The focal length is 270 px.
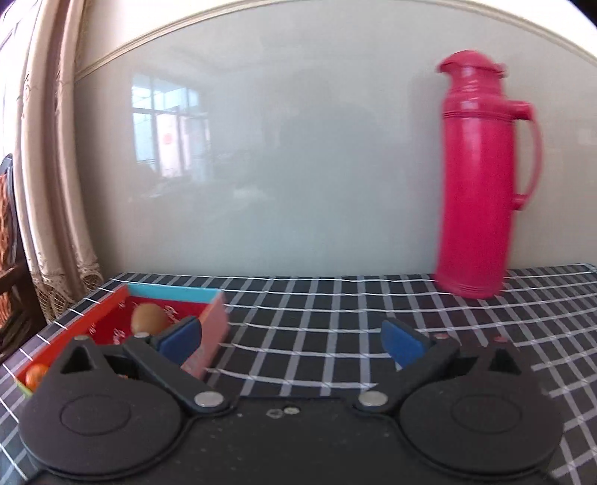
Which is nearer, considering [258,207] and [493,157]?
[493,157]

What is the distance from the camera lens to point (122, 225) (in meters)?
0.584

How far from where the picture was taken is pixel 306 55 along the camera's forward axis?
0.398 meters

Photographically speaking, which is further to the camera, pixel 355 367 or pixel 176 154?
pixel 176 154

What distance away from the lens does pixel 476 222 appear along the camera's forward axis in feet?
1.121

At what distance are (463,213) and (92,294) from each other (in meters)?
0.690

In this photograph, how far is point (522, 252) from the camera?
431 mm

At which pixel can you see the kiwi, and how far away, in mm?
(149, 318), 309 mm

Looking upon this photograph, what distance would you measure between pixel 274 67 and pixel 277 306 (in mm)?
412

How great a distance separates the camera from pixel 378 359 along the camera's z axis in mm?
281

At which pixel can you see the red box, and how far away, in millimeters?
(211,321), 299 millimeters

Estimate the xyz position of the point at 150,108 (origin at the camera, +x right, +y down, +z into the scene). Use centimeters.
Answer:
(-30.0, -31.2, 47.7)

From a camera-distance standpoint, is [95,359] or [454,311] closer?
[95,359]

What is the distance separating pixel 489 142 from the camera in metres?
0.293

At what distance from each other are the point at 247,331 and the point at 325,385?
0.137m

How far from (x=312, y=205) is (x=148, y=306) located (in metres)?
0.319

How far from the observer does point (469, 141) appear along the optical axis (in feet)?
1.017

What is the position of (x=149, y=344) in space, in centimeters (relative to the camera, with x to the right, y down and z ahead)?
(-5.1, 3.2, 8.6)

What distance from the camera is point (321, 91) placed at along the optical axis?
419 millimetres
